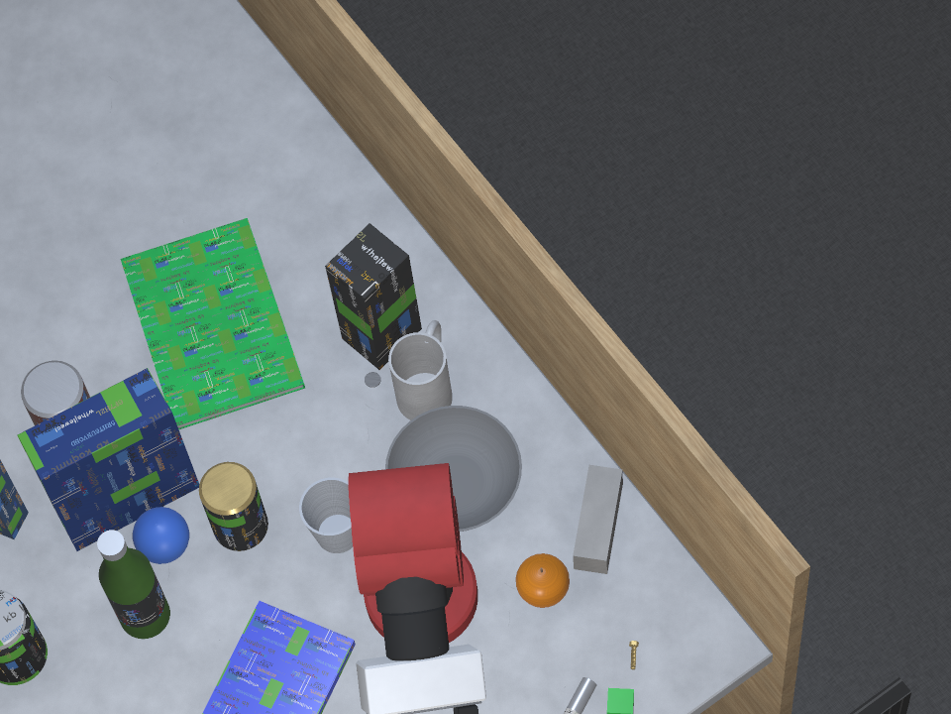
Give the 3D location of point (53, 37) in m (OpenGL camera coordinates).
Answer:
(-0.543, 0.411, -3.727)

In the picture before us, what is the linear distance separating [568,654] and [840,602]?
0.86 meters

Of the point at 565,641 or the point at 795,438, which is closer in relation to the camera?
the point at 565,641

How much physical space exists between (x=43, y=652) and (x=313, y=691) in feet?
1.04

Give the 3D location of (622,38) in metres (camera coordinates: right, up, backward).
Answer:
(0.229, 0.496, -4.504)

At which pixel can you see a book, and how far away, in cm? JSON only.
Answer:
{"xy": [212, 323], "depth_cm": 352.5}

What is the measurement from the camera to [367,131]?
3.60 m

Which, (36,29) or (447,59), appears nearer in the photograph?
(36,29)

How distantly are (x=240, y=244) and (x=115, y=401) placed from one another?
0.38 m

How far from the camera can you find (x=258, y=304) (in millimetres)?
3533

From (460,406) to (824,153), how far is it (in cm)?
117.6

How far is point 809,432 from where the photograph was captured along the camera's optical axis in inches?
165.56

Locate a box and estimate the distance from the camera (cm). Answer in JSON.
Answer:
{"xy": [110, 458], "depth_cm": 326.6}

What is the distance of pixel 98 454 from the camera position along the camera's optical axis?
3243 mm

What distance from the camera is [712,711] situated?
3834 mm

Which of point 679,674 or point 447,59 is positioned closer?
point 679,674

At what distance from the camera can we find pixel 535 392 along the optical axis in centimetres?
347.5

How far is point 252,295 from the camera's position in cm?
353.9

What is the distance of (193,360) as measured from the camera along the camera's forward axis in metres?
3.51
